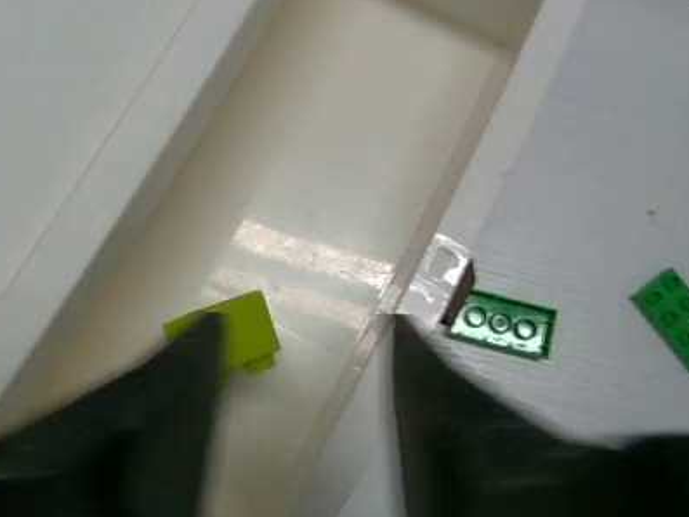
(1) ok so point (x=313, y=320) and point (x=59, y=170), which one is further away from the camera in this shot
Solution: point (x=313, y=320)
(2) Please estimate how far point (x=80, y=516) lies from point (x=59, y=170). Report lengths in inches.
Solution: 6.0 inches
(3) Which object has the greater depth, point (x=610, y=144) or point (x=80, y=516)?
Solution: point (x=610, y=144)
